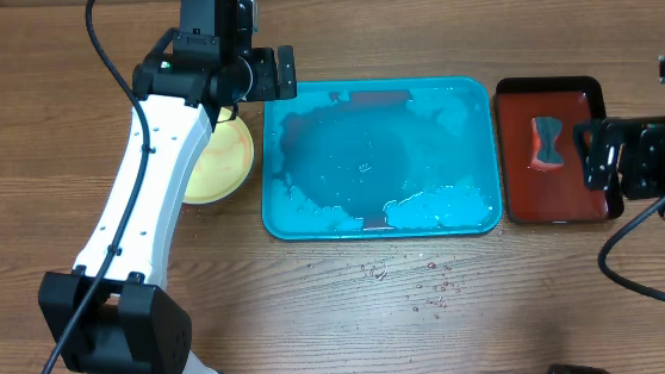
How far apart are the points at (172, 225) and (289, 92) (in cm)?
28.3
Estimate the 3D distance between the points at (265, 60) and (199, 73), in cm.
18.0
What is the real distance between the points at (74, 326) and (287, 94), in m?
0.389
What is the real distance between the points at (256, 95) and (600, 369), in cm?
56.5
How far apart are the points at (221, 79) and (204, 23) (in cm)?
7.1
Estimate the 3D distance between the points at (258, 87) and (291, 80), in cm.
4.4
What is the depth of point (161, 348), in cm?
44.0
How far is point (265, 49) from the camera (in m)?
0.682
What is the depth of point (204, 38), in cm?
56.7
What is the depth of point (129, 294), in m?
0.415
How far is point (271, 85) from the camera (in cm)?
69.1
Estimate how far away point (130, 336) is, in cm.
42.8
